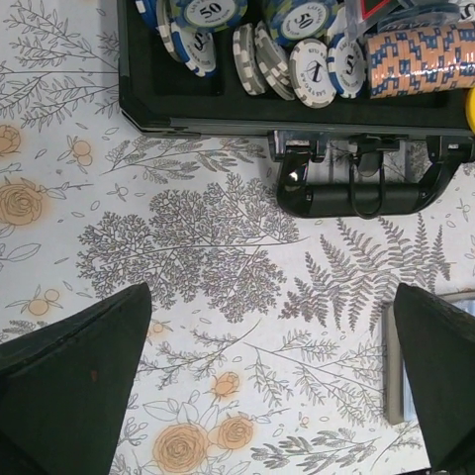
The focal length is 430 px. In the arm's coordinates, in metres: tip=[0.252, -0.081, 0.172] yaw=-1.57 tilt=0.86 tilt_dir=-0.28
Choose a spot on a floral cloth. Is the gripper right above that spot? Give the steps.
Floral cloth: at (33, 208)
Going straight down, the gripper lands at: (207, 255)
Error right in the picture: about -0.110 m
Error up in the picture: about 0.032 m
Picture right, in the arm's axes = (cos(yaw), sin(yaw)) = (cos(-1.57), sin(-1.57)) = (0.001, -1.000)
Picture up, in the arm's axes = (-sin(yaw), cos(yaw)) = (1.000, 0.001)
Move = error right * picture right + error up * picture up = -0.110 * (0.001, -1.000) + 0.032 * (1.000, 0.001) = (0.032, 0.110) m
New position = tip + move = (0.252, -0.081) + (0.032, 0.110) = (0.284, 0.029) m
Distance to move = sqrt(0.032^2 + 0.110^2) = 0.115 m
Lined up (within 0.02 m)? 0.115 >= 0.02, so no
